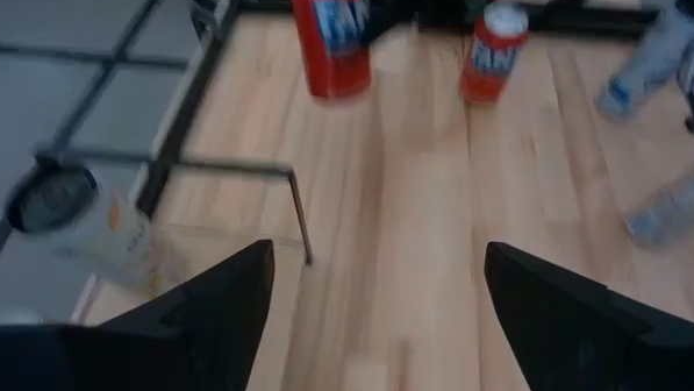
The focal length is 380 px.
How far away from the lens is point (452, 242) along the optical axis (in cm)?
44.1

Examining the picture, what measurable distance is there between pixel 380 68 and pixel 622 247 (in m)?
0.412

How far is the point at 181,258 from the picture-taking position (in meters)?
0.366

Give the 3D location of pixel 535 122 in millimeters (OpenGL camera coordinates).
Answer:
(272, 105, -534)

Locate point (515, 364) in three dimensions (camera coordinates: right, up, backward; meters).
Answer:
(0.170, -0.171, -0.373)

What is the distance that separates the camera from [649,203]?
416mm

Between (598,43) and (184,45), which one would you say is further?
(184,45)

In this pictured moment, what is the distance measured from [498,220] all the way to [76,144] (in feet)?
5.727

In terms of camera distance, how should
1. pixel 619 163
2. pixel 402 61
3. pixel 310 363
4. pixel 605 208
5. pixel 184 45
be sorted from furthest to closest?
pixel 184 45
pixel 402 61
pixel 619 163
pixel 605 208
pixel 310 363

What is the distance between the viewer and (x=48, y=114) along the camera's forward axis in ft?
5.469

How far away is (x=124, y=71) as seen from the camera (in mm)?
1810

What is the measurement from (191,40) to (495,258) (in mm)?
2158

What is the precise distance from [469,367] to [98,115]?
1.850 meters

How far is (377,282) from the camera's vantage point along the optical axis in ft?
1.372

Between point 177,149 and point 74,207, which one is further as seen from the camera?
point 177,149

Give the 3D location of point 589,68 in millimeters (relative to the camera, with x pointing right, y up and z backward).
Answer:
(392, 205, -592)

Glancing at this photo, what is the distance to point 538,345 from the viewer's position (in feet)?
0.273

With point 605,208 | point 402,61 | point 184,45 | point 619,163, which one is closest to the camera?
point 605,208

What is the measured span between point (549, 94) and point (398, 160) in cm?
26.8

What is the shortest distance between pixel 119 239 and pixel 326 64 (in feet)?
0.727

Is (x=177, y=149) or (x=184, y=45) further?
(x=184, y=45)

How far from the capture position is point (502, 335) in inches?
15.24

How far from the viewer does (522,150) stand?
51.0 cm
